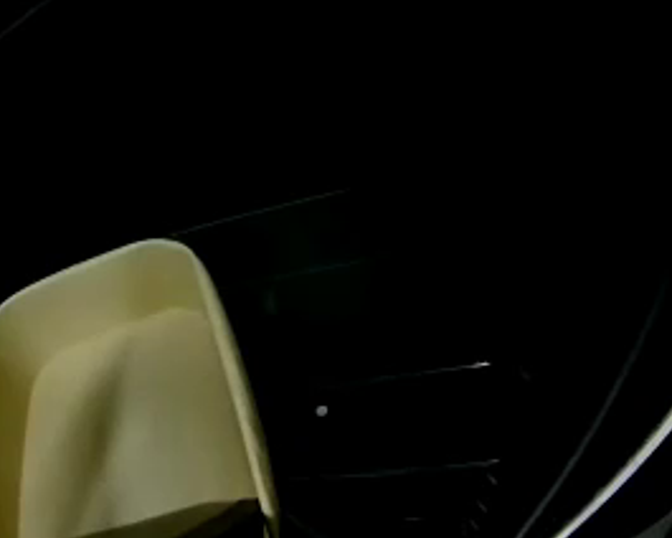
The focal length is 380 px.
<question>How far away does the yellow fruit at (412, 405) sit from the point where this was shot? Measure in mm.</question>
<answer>I don't see the yellow fruit anywhere in the frame.</answer>
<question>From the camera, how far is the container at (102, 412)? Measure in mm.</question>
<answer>136 millimetres</answer>
